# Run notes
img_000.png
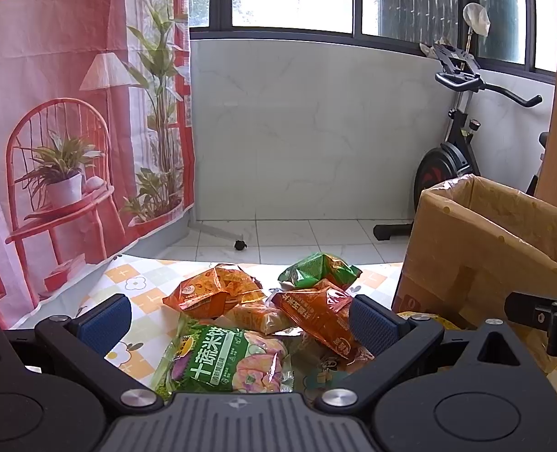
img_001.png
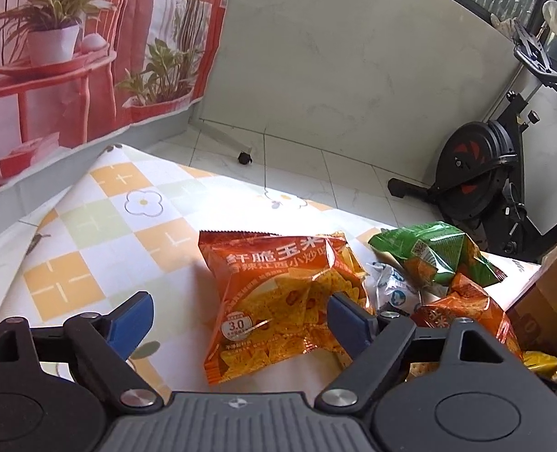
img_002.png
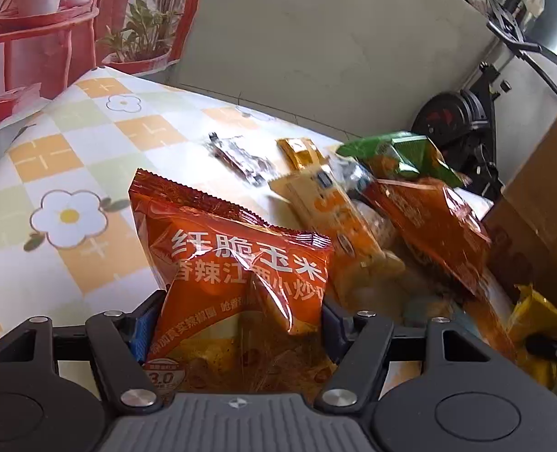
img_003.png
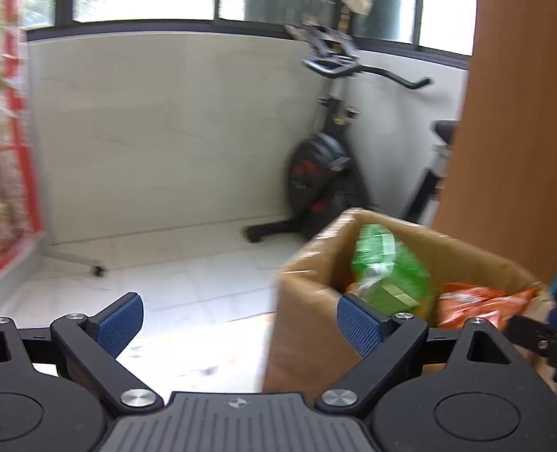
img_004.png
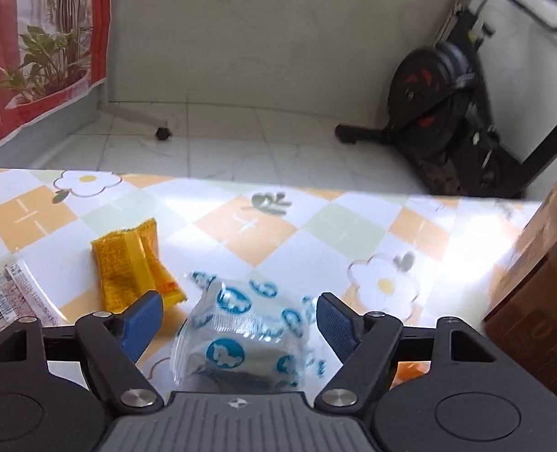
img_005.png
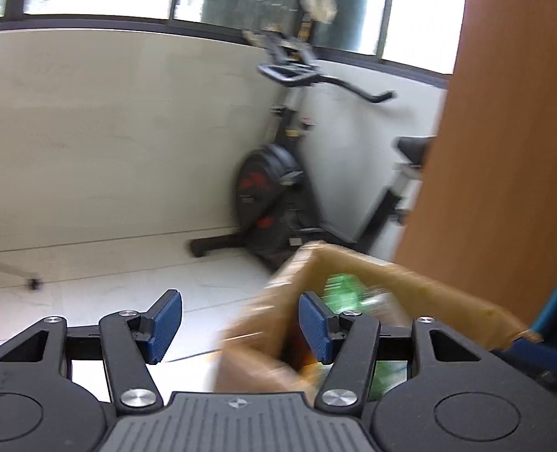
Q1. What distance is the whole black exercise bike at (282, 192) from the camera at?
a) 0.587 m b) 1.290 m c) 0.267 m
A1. b

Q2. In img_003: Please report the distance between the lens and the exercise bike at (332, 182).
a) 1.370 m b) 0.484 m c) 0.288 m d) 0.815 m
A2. a

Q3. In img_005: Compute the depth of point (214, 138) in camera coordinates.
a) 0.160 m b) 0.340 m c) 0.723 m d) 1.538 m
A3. d

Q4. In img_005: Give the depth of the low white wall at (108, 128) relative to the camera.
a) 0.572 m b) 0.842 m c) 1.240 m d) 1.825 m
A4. c

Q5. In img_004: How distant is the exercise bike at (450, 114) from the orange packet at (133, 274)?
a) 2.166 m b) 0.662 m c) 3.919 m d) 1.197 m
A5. d

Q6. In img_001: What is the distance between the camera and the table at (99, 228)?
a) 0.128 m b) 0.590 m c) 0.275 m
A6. c

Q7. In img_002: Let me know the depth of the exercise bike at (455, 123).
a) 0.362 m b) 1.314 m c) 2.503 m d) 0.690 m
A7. b

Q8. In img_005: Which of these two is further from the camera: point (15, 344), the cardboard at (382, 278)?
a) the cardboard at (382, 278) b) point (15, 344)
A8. a

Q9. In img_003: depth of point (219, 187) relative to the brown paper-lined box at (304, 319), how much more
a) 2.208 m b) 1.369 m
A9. b

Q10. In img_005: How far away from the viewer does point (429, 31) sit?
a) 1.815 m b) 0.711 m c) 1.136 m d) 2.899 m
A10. c

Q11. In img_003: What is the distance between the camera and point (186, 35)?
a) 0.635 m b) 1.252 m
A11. b

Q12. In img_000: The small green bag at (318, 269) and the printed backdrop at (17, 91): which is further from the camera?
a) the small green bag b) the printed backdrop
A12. b

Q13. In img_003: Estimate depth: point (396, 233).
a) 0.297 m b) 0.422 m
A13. b

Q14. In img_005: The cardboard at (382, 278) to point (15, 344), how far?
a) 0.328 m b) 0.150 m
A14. a

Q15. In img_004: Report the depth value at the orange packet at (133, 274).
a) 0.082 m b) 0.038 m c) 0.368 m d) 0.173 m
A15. d

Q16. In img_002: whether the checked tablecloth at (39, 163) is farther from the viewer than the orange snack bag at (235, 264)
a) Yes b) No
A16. a

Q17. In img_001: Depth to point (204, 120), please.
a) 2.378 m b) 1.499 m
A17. b

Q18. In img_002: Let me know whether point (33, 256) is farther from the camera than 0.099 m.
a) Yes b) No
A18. a

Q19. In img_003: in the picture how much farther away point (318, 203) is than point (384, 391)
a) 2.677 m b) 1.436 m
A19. b

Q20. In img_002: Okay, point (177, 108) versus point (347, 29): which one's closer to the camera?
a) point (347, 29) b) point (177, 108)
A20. b

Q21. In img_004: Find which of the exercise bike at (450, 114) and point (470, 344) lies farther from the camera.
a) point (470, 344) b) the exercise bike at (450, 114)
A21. b

